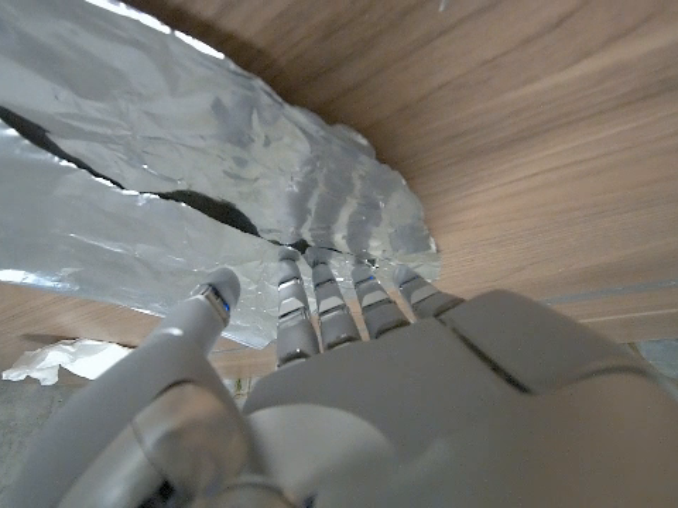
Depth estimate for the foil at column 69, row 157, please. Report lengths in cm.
Depth: 10.5 cm.
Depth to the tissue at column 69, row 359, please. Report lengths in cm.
Depth: 34.4 cm.
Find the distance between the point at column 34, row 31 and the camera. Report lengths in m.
Roughly 0.074 m from the viewpoint.
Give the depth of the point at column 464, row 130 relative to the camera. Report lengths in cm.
Maybe 12.7 cm.
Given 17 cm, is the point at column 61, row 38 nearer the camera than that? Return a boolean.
true
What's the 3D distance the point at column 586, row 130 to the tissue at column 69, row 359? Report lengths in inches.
They're about 19.6 in apart.
